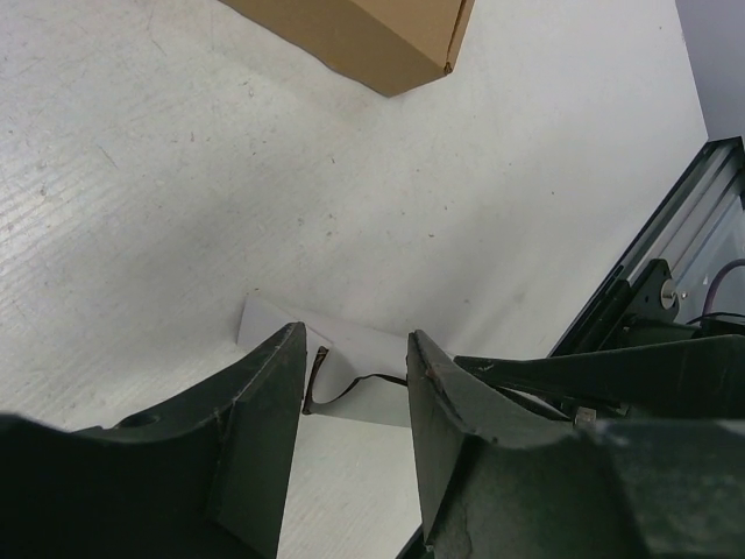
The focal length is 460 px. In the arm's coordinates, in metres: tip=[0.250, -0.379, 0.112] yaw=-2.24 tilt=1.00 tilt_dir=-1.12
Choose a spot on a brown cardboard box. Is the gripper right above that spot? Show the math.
Brown cardboard box: at (394, 46)
Going straight down, the gripper lands at: (257, 314)
Offset right in the picture ≈ 0.047 m
Offset up in the picture ≈ 0.125 m
Picture right, in the arm's axes = (cos(yaw), sin(yaw)) = (cos(-2.24), sin(-2.24)) = (-0.620, -0.784)
Picture up, in the arm's axes = (-sin(yaw), cos(yaw)) = (0.784, -0.620)
Move = offset right × picture right + offset up × picture up = 0.047 × (-0.620, -0.784) + 0.125 × (0.784, -0.620) = (0.069, -0.114) m
New position = tip + move = (0.250, -0.379) + (0.069, -0.114) = (0.319, -0.493) m
Length of the move = √(0.069² + (-0.114)²) = 0.133 m
Lined up (within 0.02 m)? 0.133 ≥ 0.02, so no
